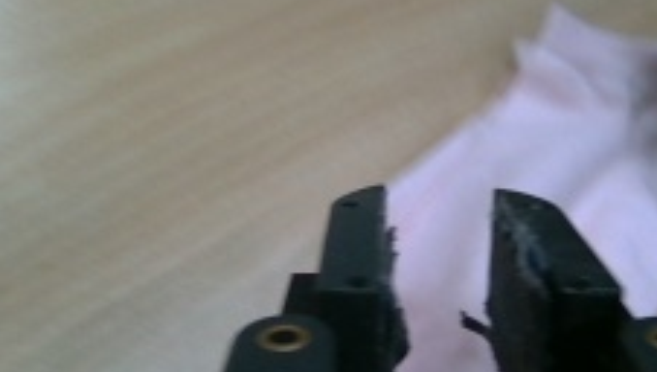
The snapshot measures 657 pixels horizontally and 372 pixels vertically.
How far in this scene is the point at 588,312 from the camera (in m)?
0.072

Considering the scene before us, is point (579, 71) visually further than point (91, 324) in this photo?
Yes

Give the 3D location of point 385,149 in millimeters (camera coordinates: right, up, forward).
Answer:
(16, 10, 179)

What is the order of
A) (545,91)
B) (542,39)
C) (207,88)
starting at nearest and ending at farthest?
(207,88) → (545,91) → (542,39)

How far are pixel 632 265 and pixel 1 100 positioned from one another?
6.66 inches

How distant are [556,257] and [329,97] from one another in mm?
116

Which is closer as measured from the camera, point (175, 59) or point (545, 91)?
point (175, 59)

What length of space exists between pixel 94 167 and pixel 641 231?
0.151 meters

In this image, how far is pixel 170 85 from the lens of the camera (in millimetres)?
174

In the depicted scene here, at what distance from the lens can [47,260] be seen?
131 mm

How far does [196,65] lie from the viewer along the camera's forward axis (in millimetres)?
182

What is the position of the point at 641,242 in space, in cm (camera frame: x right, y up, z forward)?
(9.2, -1.7, 17.7)

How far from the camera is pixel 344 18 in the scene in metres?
0.217

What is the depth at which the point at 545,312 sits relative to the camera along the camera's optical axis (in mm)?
75

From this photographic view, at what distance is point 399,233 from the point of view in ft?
0.513

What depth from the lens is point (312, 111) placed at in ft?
0.595

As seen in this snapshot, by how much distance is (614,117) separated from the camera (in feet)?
0.693

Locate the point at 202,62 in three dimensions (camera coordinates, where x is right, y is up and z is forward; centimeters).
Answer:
(-3.5, 3.5, 18.4)

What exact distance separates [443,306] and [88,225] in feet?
0.261

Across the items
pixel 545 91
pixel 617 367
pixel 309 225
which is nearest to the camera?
pixel 617 367

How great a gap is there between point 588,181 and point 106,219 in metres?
0.138

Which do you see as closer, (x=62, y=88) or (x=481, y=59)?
(x=62, y=88)

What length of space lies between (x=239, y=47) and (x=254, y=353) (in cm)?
14.0
